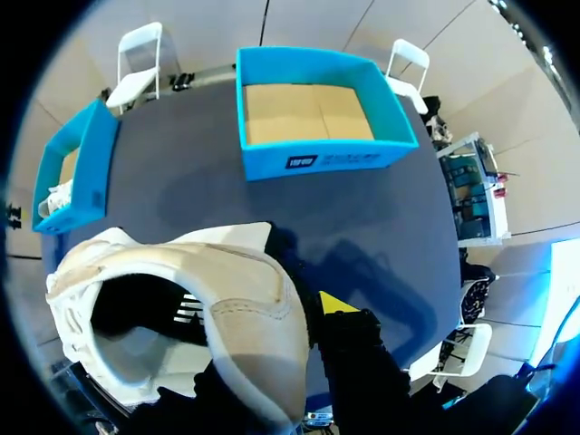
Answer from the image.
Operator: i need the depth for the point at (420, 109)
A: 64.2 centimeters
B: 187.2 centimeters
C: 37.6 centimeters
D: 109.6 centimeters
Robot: D
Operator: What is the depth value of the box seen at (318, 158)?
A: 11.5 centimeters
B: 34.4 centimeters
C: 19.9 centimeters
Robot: B
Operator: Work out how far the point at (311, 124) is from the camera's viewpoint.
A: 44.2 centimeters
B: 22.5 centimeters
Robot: A
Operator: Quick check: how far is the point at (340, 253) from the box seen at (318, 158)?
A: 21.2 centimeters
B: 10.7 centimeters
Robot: A
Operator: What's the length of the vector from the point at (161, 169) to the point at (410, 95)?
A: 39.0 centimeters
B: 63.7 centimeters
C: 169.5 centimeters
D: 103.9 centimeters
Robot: C
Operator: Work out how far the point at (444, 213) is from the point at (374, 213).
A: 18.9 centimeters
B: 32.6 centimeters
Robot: B
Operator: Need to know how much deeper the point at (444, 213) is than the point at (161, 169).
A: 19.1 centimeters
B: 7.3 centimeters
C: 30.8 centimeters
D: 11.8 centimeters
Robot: A
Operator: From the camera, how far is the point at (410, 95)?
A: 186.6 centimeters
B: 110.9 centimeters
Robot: B
